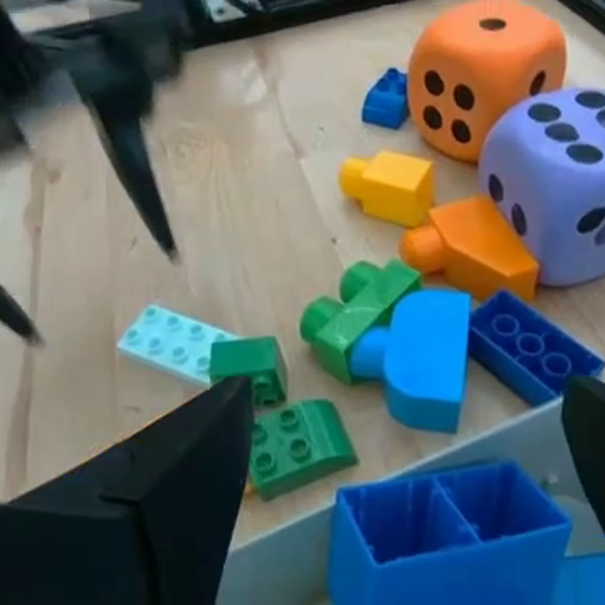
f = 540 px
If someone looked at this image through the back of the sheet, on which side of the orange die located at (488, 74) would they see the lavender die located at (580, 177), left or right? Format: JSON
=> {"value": "left"}
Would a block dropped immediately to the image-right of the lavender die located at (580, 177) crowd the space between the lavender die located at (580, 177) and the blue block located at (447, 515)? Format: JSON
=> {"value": "no"}
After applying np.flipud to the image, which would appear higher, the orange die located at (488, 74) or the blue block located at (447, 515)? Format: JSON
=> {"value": "the blue block"}
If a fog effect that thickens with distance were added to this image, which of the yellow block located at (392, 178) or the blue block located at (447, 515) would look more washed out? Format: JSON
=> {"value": "the yellow block"}
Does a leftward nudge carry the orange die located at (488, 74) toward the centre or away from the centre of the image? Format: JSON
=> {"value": "toward the centre"}
